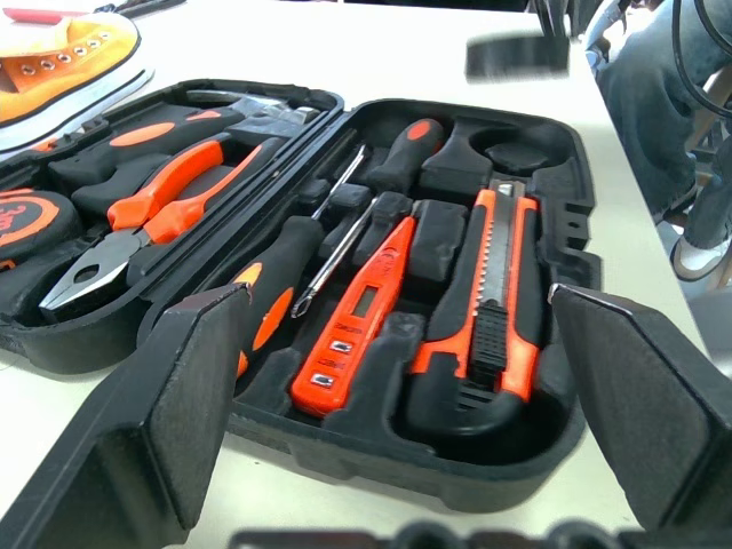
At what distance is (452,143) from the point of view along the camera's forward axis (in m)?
0.26

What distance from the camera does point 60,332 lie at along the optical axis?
14.7cm

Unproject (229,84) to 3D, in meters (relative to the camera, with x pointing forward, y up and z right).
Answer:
(0.336, 0.142, -0.102)

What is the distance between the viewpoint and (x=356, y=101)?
346 mm

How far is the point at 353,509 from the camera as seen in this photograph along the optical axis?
0.428 ft

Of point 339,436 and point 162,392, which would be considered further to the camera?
point 339,436

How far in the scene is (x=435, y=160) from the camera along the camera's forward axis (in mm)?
242

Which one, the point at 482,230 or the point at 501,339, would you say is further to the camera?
the point at 482,230

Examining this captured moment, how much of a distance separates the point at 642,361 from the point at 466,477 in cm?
5.7

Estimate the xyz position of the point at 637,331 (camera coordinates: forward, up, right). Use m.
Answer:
(0.072, -0.009, 0.044)

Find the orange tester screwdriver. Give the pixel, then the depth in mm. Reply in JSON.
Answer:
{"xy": [353, 320], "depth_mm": 157}

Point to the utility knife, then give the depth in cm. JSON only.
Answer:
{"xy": [492, 309], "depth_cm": 15.9}

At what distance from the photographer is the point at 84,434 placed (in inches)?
2.21

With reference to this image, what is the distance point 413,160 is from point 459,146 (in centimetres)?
3.3

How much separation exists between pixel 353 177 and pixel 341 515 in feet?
0.56

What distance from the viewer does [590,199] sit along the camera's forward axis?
0.665 feet

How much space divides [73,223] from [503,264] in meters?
0.19

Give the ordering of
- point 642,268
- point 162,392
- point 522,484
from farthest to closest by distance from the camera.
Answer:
point 642,268 → point 522,484 → point 162,392

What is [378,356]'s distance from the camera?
14.4 cm
